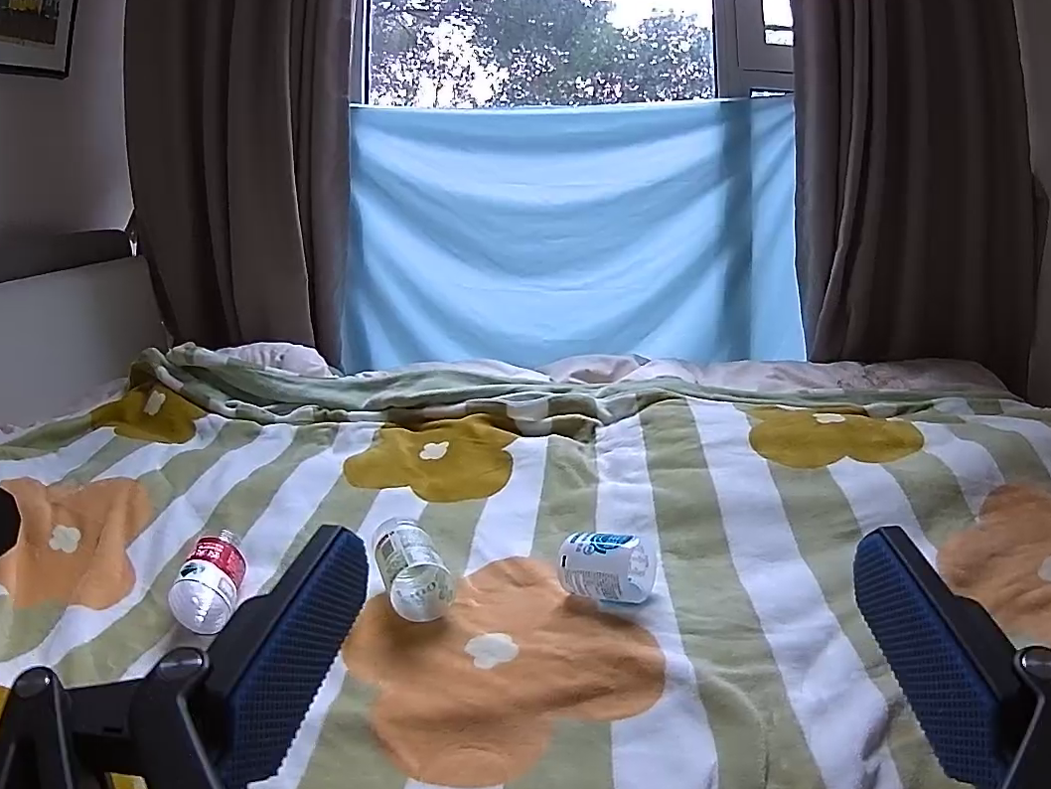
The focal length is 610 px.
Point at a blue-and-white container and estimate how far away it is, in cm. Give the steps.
Position in the image: (605, 568)
Edges: (560, 567), (657, 572)
Size in pixels = √((657 − 560)² + (572 − 567)²) = 97 px
Actual size ≈ 9.0 cm
Depth = focal length × actual size / size in pixels = 610 × 9.0 / 97 = 56.6 cm
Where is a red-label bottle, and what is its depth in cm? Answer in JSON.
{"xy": [207, 579], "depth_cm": 45.8}
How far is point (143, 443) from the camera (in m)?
0.726
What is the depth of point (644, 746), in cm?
36.4
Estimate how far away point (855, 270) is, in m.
1.195
